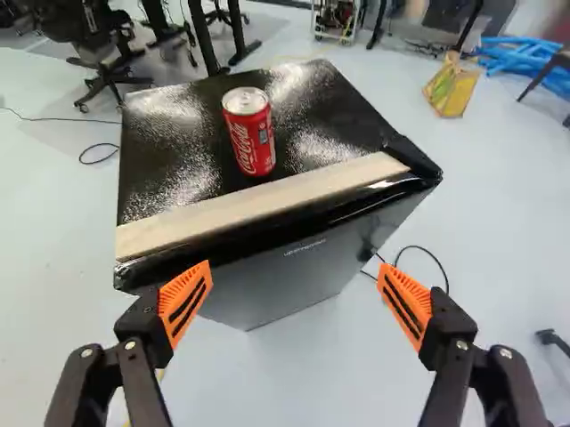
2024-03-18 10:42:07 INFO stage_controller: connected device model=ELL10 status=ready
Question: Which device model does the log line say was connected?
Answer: The log line gives the connected device model as ELL10.

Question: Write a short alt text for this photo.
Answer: A robot gripper with orange fingertips faces a black-topped box that has a soda can standing on it.

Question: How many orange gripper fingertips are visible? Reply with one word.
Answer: Two

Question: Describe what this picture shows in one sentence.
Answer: Two orange-tipped gripper fingers point toward a glossy black surface holding a red Coca-Cola can and edged with a pale strip, with chair bases, cables and blue tubes on the light floor around it.

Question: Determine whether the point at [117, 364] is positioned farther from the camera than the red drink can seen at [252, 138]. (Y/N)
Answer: N

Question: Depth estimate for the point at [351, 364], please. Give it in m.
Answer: 0.880 metres

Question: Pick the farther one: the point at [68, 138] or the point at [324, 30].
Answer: the point at [324, 30]

